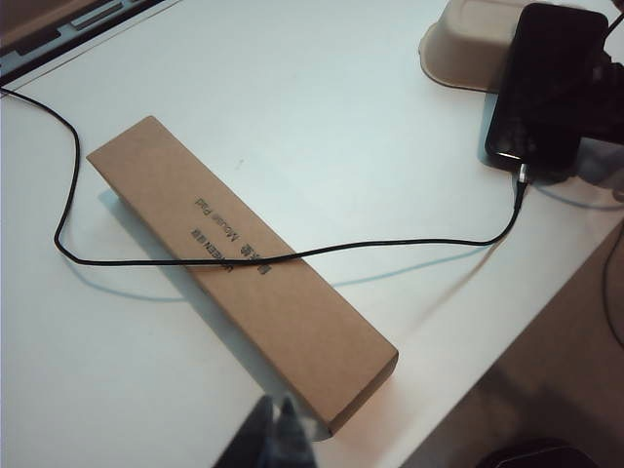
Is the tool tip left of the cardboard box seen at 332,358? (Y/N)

Y

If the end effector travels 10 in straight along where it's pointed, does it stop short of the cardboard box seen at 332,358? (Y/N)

N

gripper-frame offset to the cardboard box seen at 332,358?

right 0.6 in; down 5.1 in; forward 5.8 in

